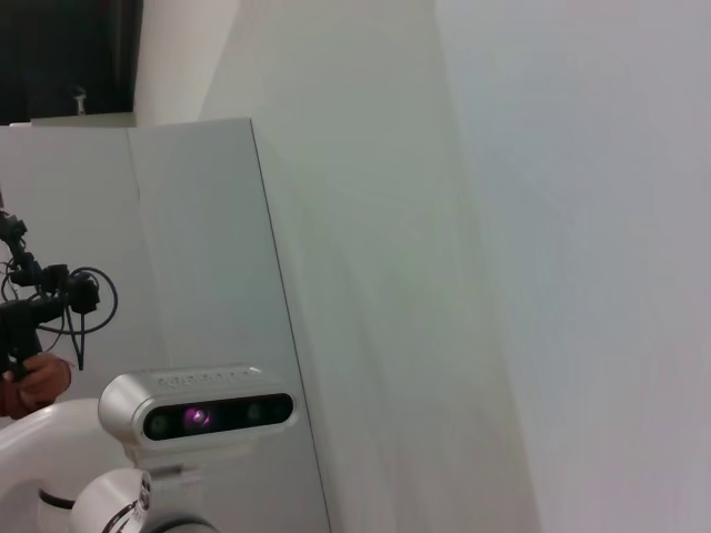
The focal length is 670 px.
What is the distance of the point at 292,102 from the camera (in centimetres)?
150.2

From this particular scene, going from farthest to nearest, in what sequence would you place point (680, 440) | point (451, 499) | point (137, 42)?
1. point (137, 42)
2. point (451, 499)
3. point (680, 440)

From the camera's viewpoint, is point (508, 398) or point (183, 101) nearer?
point (508, 398)

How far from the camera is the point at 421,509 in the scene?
46.96 inches

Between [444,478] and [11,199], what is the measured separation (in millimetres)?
1262

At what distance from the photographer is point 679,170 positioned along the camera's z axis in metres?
0.54

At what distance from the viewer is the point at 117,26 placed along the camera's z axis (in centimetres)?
358.2

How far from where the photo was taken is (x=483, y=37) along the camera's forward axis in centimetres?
76.3

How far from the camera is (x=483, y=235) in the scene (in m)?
0.84

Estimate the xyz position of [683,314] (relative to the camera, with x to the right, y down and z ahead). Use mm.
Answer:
(269, 39, 570)

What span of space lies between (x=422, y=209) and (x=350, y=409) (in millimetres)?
610

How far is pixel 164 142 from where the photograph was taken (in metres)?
1.80

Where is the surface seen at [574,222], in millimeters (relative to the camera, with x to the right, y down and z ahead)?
(212, -46, 675)

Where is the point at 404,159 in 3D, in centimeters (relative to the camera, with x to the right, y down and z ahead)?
(6.5, -17.0, 104.6)

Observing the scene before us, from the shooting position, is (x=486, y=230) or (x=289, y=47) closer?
(x=486, y=230)

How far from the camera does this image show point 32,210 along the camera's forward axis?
1.69 m

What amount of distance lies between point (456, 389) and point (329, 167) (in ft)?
1.84

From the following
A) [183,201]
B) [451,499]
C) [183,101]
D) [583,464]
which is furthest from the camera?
[183,101]

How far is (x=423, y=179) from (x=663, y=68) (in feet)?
1.58

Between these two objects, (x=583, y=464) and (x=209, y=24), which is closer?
(x=583, y=464)

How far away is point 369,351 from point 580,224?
0.71 meters

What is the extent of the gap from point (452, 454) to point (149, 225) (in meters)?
1.07

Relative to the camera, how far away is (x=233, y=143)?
1.84 meters
